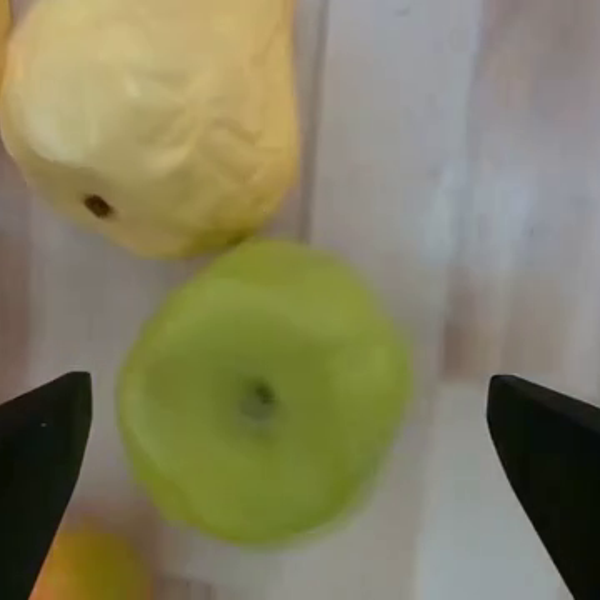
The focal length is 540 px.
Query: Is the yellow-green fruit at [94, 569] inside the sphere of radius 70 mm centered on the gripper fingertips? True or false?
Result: false
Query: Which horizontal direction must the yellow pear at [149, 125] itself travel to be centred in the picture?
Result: right
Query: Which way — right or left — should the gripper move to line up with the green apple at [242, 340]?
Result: left
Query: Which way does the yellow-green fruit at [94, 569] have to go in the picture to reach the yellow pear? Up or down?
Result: up
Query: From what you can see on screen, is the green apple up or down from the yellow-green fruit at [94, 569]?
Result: up
